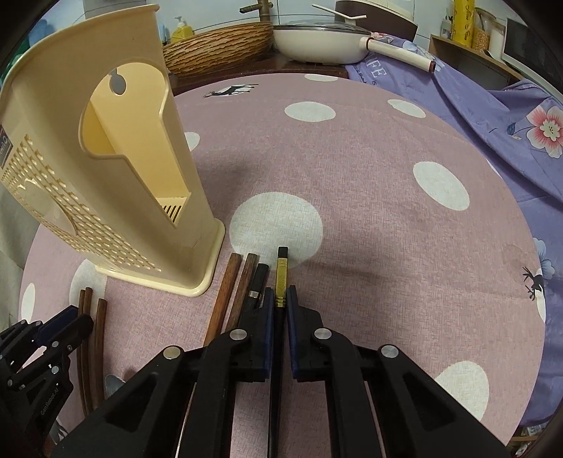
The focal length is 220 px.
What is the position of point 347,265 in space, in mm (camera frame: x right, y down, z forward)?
(44, 19, 138)

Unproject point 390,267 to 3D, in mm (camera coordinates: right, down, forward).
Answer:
(75, 20, 134)

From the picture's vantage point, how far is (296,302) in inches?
3.97

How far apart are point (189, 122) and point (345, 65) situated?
452 millimetres

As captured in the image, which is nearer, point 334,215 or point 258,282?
point 258,282

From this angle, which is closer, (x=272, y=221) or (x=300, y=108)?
(x=272, y=221)

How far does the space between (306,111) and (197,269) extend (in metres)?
0.252

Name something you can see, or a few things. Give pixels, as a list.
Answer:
- gold band (282, 278)
- white pan (317, 39)
- wicker basket (218, 46)
- purple floral cloth (493, 116)

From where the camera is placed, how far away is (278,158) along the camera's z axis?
0.204 meters

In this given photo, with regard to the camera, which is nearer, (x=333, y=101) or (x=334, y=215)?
(x=334, y=215)

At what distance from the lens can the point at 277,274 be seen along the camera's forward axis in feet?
0.434

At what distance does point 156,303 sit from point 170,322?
1.9 cm

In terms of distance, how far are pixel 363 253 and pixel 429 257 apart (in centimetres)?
5.5

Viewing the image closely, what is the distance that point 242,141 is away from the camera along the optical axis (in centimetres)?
22.8

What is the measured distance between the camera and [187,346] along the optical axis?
116mm

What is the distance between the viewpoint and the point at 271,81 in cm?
35.9

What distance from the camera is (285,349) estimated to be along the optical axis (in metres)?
0.110

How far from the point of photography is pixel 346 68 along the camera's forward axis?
42.6cm
